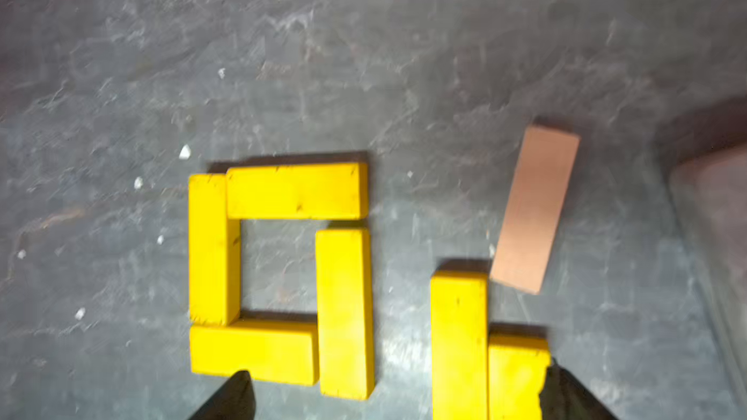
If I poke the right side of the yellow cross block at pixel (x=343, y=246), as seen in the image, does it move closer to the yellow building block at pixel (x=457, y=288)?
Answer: no
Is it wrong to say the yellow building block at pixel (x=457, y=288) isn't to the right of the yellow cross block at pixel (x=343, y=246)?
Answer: yes
